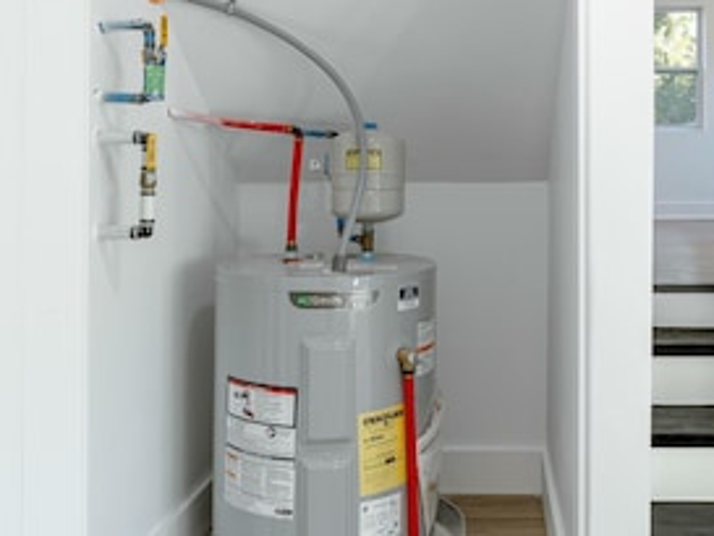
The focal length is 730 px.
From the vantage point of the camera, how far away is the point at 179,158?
198cm

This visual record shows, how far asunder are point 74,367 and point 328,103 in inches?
40.4

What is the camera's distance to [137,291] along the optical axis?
5.96ft

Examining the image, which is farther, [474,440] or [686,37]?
[686,37]

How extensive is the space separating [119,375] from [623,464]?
112 cm

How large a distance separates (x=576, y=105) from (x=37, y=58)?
95 cm

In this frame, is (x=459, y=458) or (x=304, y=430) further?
(x=459, y=458)

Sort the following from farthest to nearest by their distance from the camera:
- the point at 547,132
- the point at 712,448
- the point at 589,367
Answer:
1. the point at 547,132
2. the point at 712,448
3. the point at 589,367

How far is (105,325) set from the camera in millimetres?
1688

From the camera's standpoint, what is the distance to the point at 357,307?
174cm

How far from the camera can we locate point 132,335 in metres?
1.81

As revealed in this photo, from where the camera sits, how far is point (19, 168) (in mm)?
1295

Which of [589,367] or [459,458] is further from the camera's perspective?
[459,458]

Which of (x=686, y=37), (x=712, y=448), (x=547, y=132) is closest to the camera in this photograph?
(x=712, y=448)

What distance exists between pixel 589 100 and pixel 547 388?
4.21 feet

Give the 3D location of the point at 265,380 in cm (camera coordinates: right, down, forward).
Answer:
(-19, 26, 179)

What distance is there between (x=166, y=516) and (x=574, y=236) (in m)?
1.30

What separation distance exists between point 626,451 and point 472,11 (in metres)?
1.10

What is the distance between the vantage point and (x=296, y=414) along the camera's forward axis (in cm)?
176

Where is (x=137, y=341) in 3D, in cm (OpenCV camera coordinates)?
(-49, 16, 183)

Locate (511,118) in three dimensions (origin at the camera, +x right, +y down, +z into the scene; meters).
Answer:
(0.47, -0.44, 2.07)

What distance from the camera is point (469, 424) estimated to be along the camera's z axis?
2.45m

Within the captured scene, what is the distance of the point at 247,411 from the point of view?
183 cm
